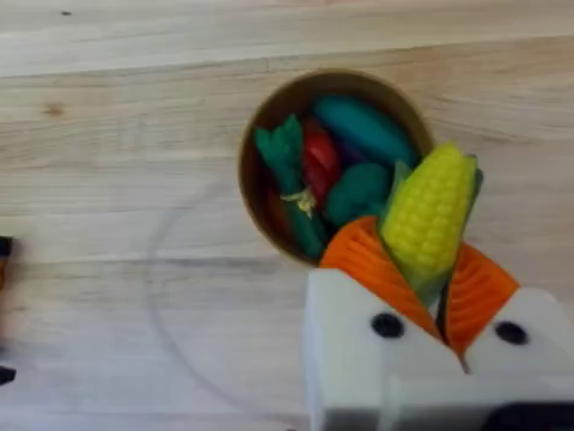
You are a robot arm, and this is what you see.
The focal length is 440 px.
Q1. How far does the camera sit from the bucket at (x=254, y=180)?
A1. approximately 324mm

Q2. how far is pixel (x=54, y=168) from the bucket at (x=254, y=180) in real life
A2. approximately 226mm

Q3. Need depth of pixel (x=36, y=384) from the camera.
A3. approximately 412mm

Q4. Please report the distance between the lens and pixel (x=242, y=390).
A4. approximately 389mm

